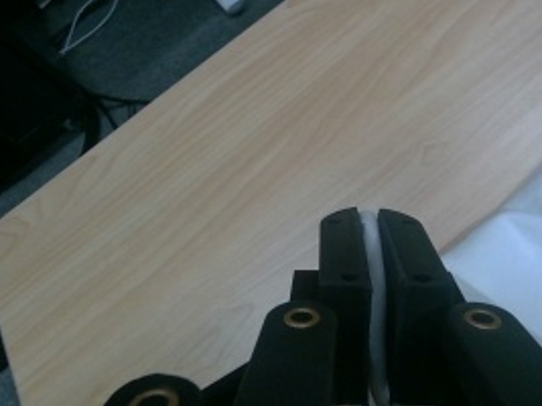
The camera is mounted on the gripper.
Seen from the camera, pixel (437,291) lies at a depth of 7.0 cm.
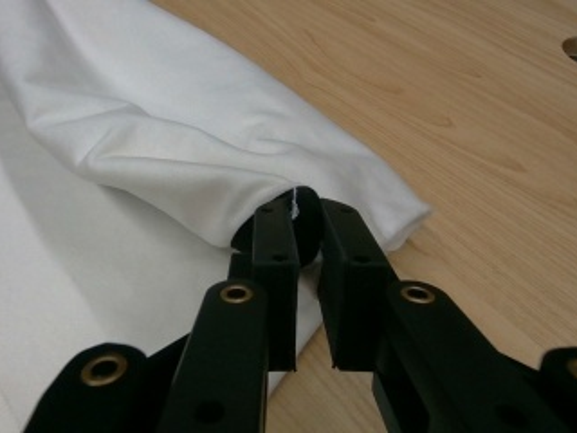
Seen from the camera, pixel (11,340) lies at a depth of 15.6 cm.
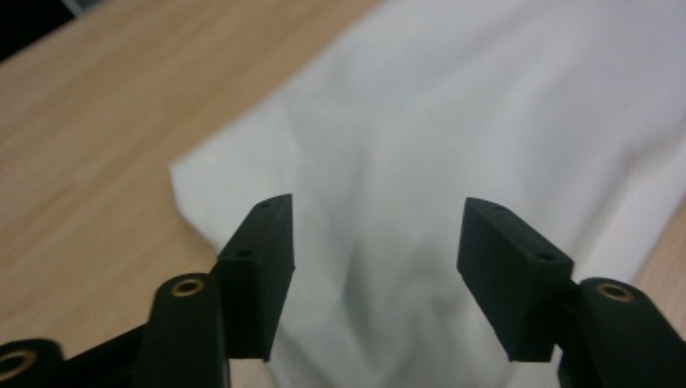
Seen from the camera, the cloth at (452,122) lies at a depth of 17.6 cm.
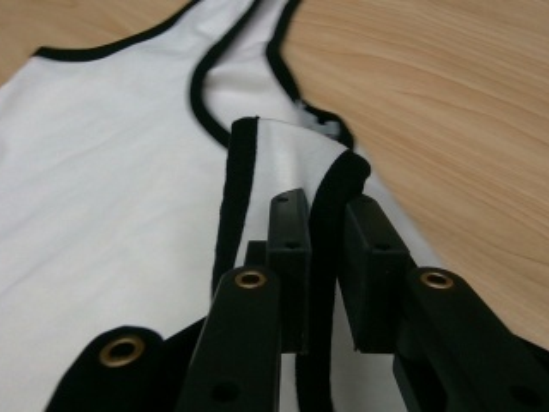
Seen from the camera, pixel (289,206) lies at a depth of 9.5 cm.
